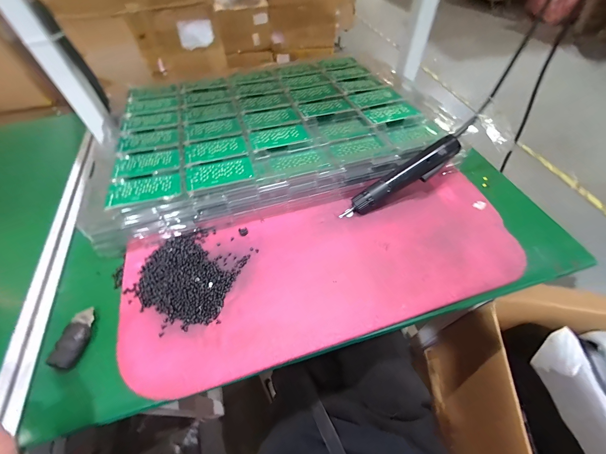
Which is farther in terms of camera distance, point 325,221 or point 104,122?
point 104,122

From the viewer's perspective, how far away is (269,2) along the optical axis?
6.082ft

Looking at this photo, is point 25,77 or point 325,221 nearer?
point 325,221

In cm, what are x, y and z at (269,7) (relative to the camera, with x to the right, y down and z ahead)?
(-23.6, -155.7, 186.1)

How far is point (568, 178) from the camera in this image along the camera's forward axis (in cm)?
146.7

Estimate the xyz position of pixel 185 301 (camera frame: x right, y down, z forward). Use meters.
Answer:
(-0.162, 0.104, 0.363)

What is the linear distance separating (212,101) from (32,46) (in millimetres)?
291

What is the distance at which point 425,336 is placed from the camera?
2.934ft

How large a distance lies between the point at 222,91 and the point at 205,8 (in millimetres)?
514

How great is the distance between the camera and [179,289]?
0.37m

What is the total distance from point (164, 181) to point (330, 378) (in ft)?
1.54

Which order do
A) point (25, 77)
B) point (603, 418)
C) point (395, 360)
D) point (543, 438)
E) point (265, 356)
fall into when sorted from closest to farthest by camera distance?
point (265, 356) < point (395, 360) < point (603, 418) < point (543, 438) < point (25, 77)

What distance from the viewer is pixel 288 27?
6.447ft

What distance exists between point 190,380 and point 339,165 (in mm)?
382

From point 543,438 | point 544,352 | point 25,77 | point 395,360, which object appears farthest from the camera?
point 25,77

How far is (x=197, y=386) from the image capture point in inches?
12.28

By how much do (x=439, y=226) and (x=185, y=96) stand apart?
0.60 meters

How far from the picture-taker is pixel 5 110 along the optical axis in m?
0.87

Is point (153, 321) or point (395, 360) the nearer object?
point (153, 321)

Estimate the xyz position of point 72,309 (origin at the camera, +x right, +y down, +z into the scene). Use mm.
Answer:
(-324, 116, 369)

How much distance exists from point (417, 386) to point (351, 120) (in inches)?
19.45

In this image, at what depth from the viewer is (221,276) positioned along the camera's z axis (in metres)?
0.39

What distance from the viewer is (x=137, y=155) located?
459mm
